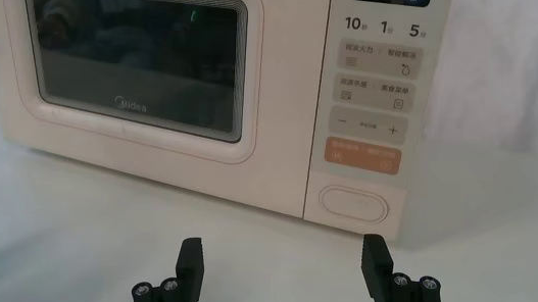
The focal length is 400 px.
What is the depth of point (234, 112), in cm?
35.0
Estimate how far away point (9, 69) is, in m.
0.41
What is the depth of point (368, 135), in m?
0.31
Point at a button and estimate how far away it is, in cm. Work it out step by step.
Pixel: (342, 201)
Edges: (321, 197), (387, 211)
Apparent size = √((387 − 321)² + (211 − 197)²) = 67 px
Real size ≈ 5.5 cm
Depth = focal length × real size / apparent size = 400 × 5.5 / 67 = 32.8 cm
